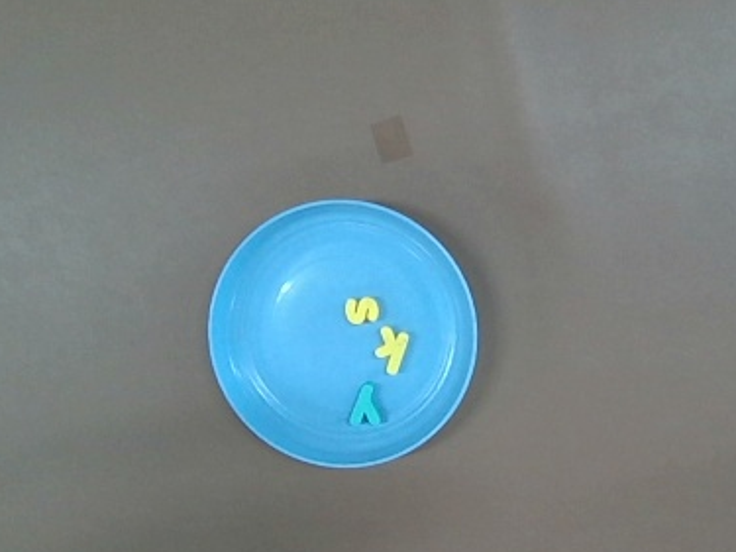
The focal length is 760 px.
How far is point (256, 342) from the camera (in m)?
0.575
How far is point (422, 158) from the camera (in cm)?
56.4
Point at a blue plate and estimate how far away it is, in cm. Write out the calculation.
Location: (293, 362)
Edges: (209, 333), (475, 333)
Span in pixels = 475 - 209 = 266 px
Real span ≈ 19.7 cm
Depth = focal length * real span / span in pixels = 760 * 19.7 / 266 = 56.3 cm
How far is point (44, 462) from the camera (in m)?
0.600
